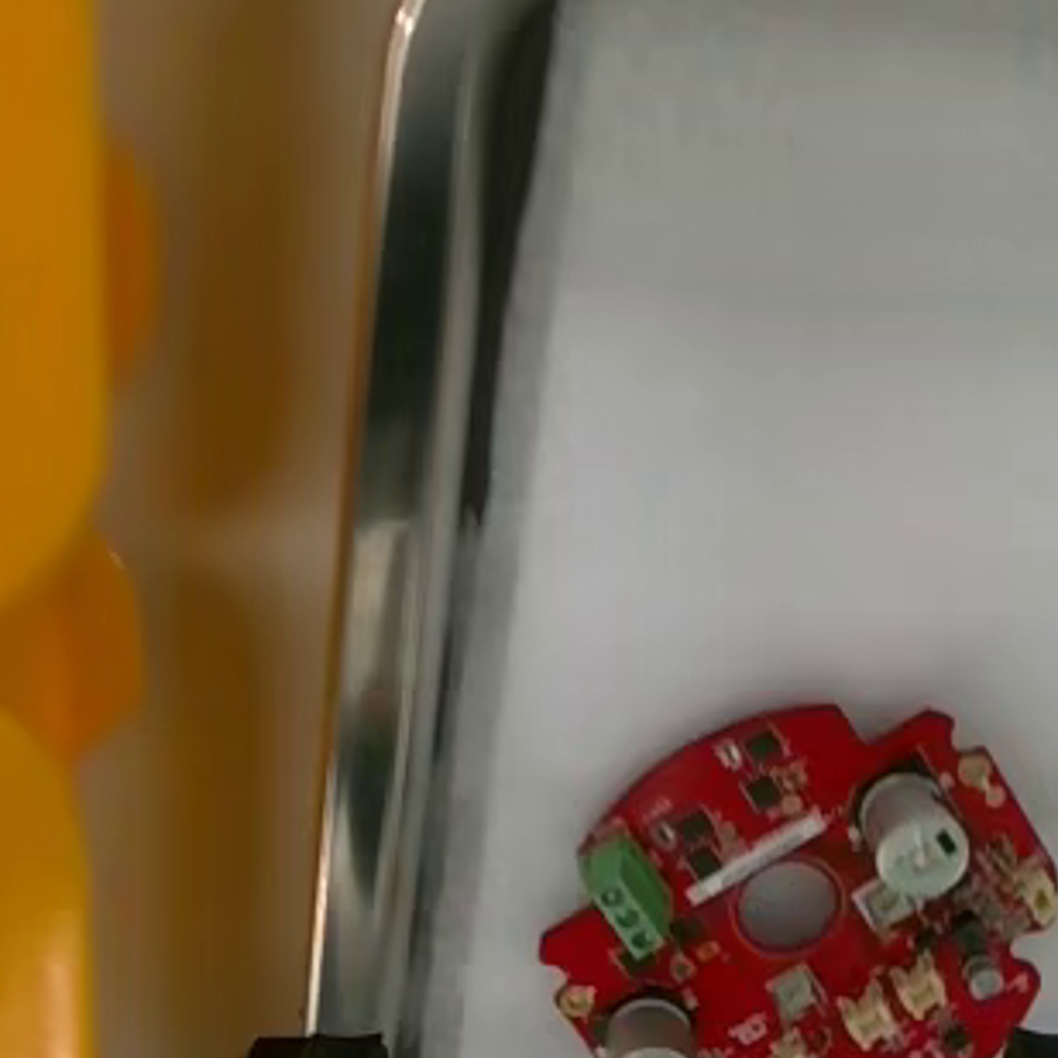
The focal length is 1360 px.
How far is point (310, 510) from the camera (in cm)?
21.6
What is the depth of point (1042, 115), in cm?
21.5
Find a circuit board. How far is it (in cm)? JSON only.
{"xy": [798, 925], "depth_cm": 25.0}
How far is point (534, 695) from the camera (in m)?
0.231
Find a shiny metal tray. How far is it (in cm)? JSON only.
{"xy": [472, 46], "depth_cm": 17.1}
